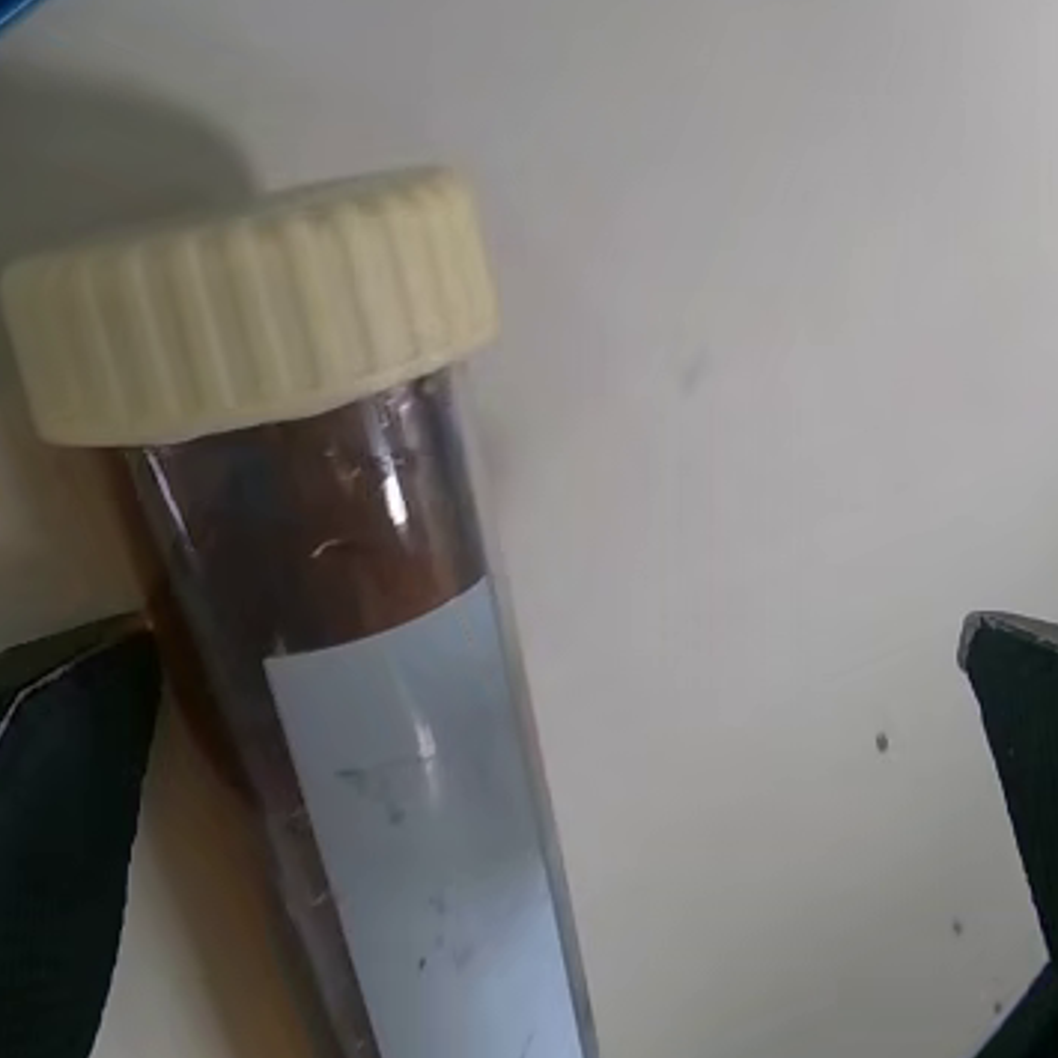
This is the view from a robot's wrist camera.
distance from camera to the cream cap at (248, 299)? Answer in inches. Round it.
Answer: Approx. 3 inches
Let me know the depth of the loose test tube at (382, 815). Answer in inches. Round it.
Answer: Approx. 4 inches
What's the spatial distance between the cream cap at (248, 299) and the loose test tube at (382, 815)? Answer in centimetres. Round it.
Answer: Approx. 4 centimetres
